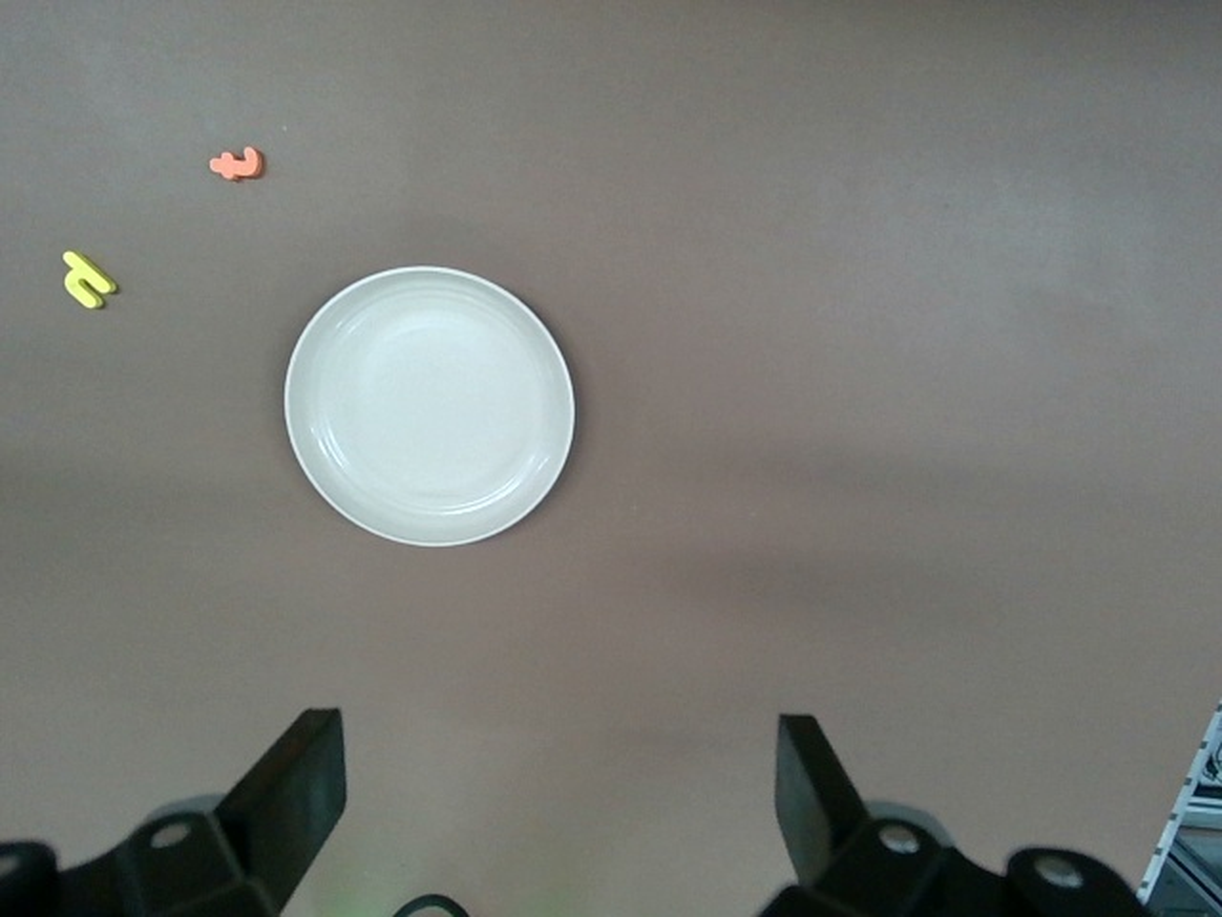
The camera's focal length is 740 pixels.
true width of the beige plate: 8 inches
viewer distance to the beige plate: 21 inches
